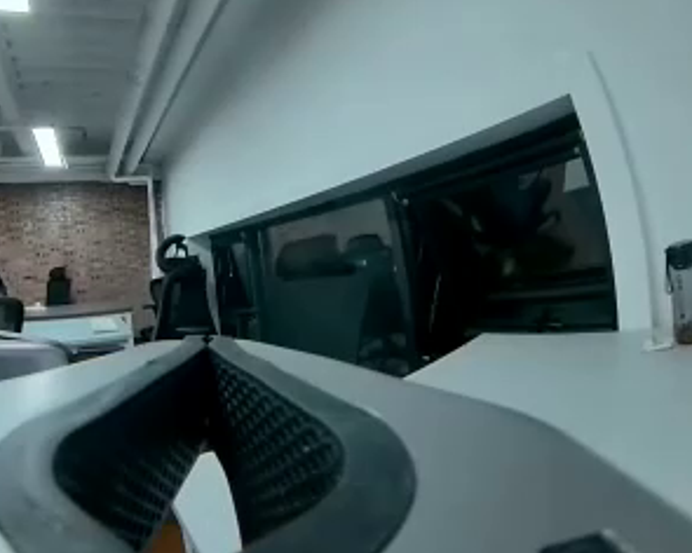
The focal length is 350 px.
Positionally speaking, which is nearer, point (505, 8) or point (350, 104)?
point (505, 8)

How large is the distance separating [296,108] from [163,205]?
3.086 metres

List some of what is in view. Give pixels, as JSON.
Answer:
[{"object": "bottle", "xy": [681, 294]}]

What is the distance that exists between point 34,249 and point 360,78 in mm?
4243

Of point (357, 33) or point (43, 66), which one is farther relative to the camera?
point (43, 66)

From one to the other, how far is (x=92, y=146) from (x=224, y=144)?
2403mm

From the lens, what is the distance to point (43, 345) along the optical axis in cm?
11.8

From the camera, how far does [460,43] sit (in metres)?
1.027

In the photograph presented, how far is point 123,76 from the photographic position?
91.58 inches

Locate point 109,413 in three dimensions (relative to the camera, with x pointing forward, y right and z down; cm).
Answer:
(6.2, -4.4, 3.1)

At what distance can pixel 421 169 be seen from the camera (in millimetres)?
1540

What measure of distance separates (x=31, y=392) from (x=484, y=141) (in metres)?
1.378

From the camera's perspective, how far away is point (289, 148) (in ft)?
6.002

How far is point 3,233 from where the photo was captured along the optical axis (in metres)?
2.925

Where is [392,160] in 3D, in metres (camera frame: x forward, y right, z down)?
(1.346, 0.193, -0.426)

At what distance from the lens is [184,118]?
310.7 centimetres

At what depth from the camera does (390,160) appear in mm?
1355

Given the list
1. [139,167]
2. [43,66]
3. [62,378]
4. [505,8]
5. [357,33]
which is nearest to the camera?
[62,378]
